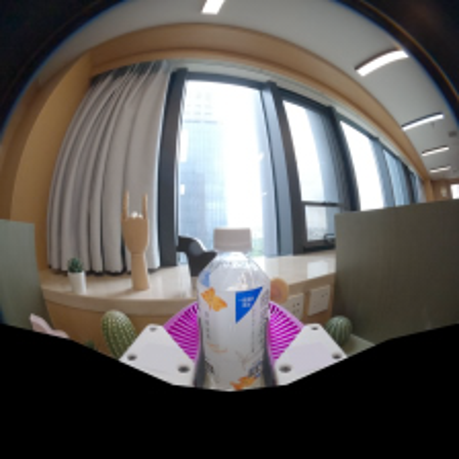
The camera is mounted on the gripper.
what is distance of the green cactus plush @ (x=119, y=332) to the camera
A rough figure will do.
27 cm
